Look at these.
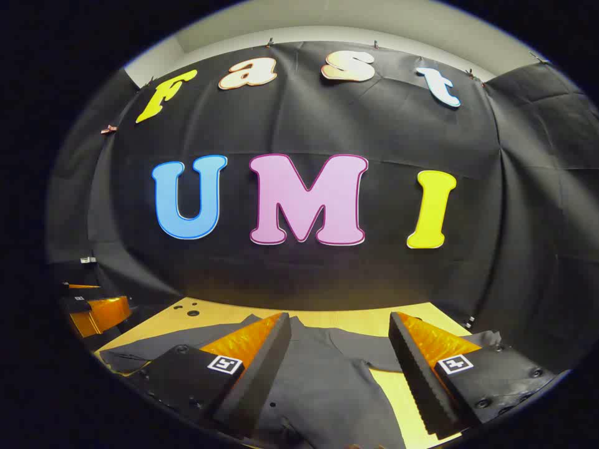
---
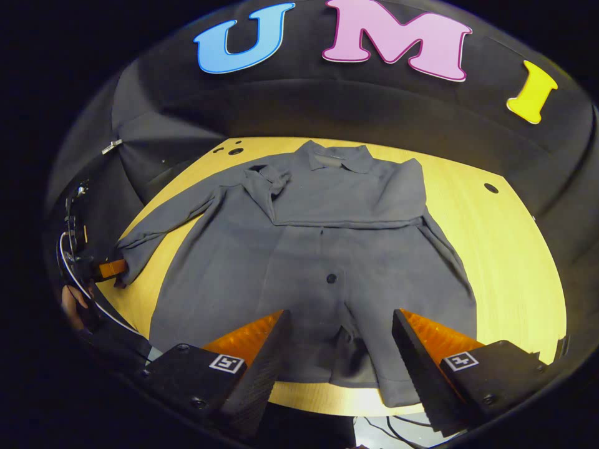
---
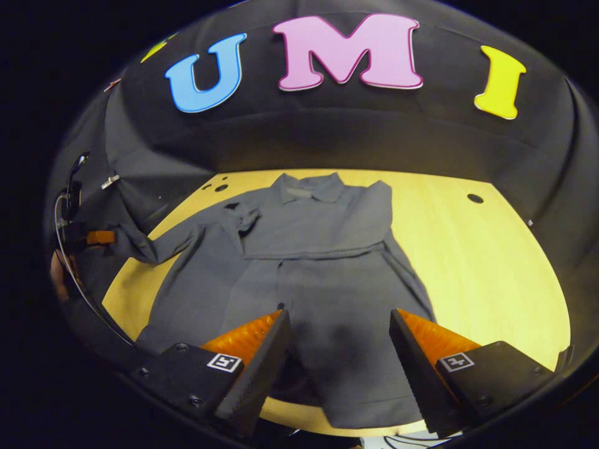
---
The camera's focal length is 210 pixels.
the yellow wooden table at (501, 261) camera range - 236 mm
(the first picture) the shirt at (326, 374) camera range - 318 mm
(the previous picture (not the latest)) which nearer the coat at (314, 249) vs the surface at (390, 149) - The coat at (314, 249)
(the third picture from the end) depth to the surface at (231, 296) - 715 mm
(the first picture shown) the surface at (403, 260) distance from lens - 624 mm
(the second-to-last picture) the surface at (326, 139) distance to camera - 620 mm
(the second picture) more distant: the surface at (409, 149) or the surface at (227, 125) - The surface at (227, 125)
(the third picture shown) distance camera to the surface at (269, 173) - 713 mm
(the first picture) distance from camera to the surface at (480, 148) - 497 mm
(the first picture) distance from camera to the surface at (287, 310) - 707 mm
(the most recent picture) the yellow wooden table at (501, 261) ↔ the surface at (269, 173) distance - 759 mm
